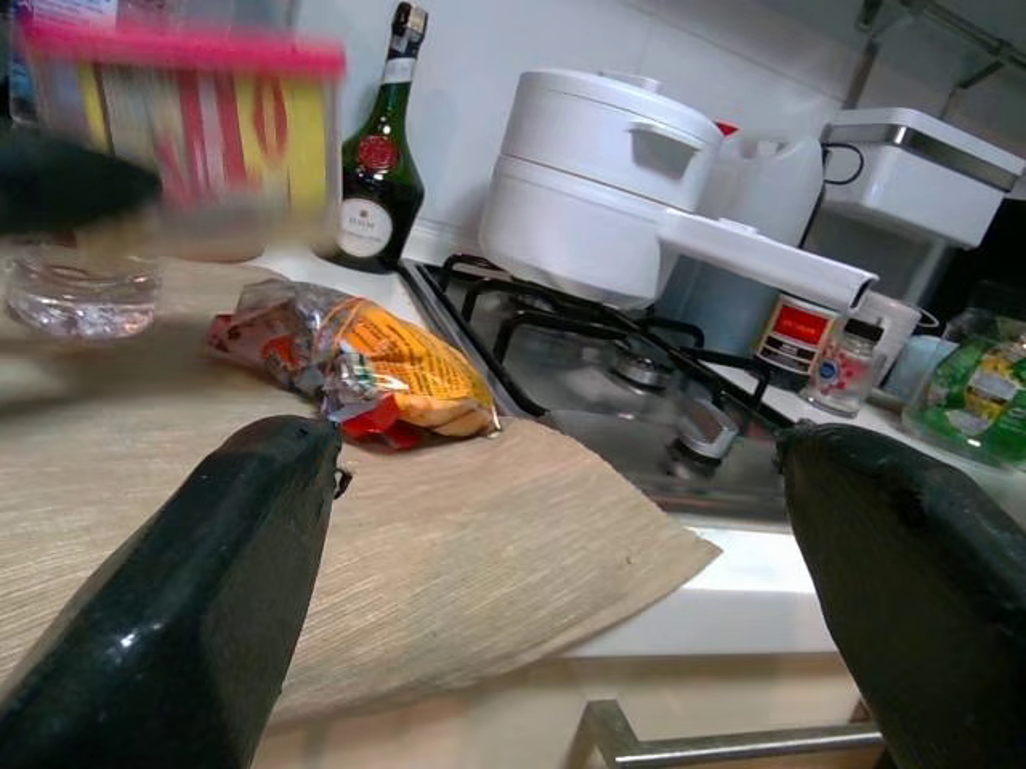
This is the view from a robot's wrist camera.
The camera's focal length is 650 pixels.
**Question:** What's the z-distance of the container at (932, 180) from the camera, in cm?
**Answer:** approx. 78.0 cm

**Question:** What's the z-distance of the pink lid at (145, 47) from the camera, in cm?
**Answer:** approx. 18.9 cm

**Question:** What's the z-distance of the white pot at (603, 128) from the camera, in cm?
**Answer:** approx. 51.8 cm

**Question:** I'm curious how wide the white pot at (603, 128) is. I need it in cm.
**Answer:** approx. 8.1 cm

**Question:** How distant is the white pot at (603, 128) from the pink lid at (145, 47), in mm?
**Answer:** approx. 390 mm

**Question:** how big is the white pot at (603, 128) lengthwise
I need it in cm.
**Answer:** approx. 17.9 cm

